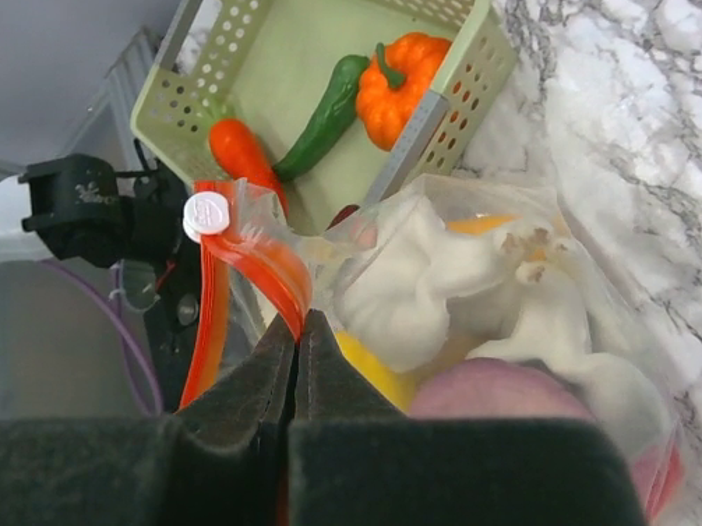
How far does the camera sit from point column 311, row 331? Answer in a sentence. The depth is 5 inches.
How far does the camera sit from point column 498, row 240? Answer in a sentence. The depth is 9 inches.
How far does the camera sit from point column 436, row 28? Answer in a sentence. The depth is 16 inches.
